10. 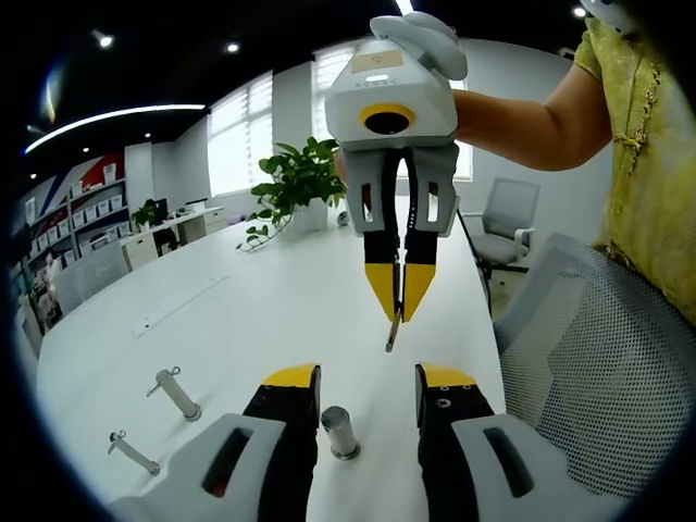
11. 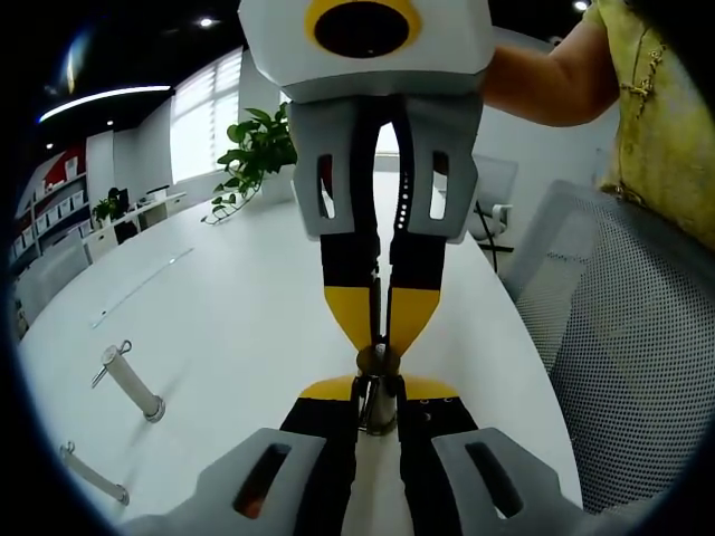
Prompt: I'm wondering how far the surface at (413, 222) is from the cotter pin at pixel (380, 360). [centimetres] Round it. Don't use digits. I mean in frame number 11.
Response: six centimetres

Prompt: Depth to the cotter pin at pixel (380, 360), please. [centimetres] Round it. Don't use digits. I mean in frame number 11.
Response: ten centimetres

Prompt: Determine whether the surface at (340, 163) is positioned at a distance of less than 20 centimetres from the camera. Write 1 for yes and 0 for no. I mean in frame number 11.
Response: 1

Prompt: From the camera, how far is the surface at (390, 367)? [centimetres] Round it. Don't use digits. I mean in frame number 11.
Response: ten centimetres

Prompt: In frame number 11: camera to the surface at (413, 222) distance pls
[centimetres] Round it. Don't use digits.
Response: nine centimetres

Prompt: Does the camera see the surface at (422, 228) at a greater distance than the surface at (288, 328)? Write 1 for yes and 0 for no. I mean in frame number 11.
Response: 0

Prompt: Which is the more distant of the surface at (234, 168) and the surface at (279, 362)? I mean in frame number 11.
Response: the surface at (234, 168)

